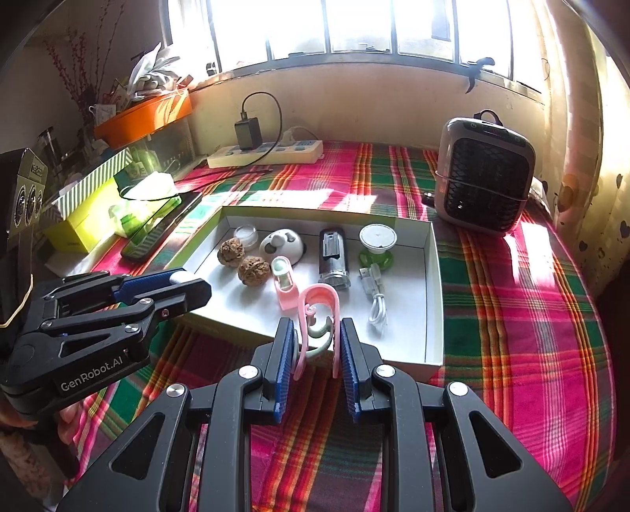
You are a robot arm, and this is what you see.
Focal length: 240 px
Query: Depth estimate for the spot at pixel (262, 189), please.
A) 24.7 in
B) 14.5 in
Result: B
Query: Depth estimate for the spot at pixel (250, 375), please.
A) 3.0 in
B) 0.4 in
C) 0.8 in
D) 1.5 in
Result: A
Query: Depth estimate for the spot at pixel (291, 231), please.
A) 9.8 in
B) 5.4 in
Result: A
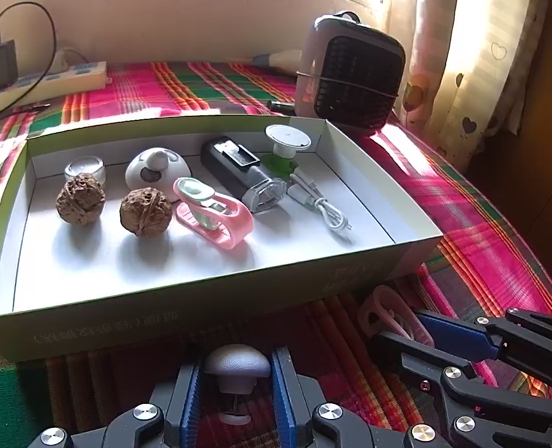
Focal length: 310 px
Query: Depth estimate for the spot at pixel (482, 168), please.
A) 96.3 in
B) 57.0 in
C) 33.7 in
Result: C
Query: Depth estimate for the spot at pixel (37, 169), please.
A) 1.3 in
B) 2.2 in
C) 3.9 in
D) 6.7 in
Result: D
Query: Depth estimate for the spot at pixel (353, 185), please.
A) 9.6 in
B) 19.4 in
Result: A
